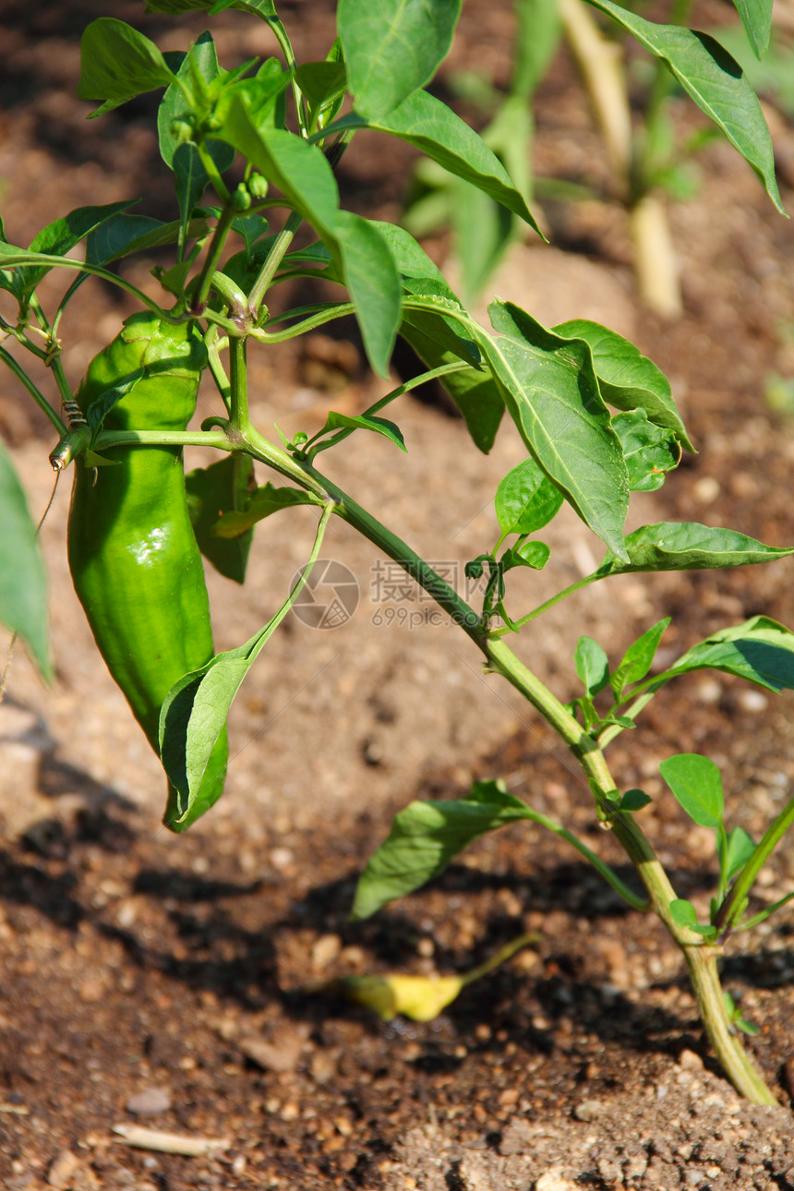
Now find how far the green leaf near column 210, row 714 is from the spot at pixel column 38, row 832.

Approx. 222 mm.

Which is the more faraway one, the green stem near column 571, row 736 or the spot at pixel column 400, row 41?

The green stem near column 571, row 736.

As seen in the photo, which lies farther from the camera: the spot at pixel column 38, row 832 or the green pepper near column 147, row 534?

The spot at pixel column 38, row 832.

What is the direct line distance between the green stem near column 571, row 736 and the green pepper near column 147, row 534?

Approx. 120 mm.

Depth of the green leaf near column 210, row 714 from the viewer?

Approx. 290 mm.

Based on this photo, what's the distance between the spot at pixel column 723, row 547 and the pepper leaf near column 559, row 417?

Approx. 55 mm.

